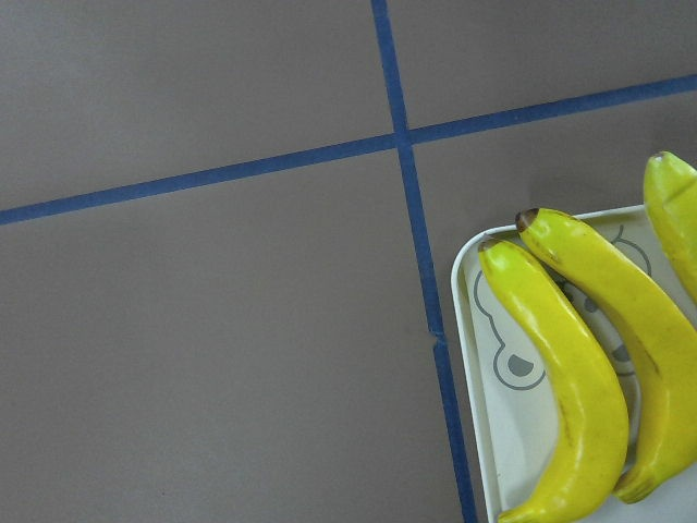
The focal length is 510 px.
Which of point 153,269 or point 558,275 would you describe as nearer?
point 558,275

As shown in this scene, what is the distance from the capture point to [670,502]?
33.9cm

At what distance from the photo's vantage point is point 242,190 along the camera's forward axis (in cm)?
34.7

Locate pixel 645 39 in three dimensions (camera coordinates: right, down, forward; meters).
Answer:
(0.187, -0.142, 0.318)

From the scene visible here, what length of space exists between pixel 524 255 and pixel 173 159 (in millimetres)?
241

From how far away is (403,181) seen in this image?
338 mm

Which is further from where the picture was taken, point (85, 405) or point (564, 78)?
point (85, 405)

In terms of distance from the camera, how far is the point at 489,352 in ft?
1.111

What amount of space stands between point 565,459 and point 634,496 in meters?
0.051

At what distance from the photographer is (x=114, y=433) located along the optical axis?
1.203ft

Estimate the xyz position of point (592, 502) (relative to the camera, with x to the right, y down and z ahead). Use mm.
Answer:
(149, 145, 308)

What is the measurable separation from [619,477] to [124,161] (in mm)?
384

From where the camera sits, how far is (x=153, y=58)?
346mm

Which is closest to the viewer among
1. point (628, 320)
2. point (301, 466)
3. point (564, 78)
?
point (628, 320)

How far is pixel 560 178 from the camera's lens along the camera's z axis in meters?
0.329

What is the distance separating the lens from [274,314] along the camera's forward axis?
351 millimetres

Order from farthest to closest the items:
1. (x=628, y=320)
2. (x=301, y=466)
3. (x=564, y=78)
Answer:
(x=301, y=466), (x=564, y=78), (x=628, y=320)

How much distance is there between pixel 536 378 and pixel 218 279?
0.226 m

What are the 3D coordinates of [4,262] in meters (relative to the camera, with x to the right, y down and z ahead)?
(-0.250, -0.002, 0.366)

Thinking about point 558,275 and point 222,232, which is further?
point 222,232

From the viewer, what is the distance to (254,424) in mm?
357

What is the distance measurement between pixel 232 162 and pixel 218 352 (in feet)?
0.434

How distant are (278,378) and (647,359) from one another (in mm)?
237
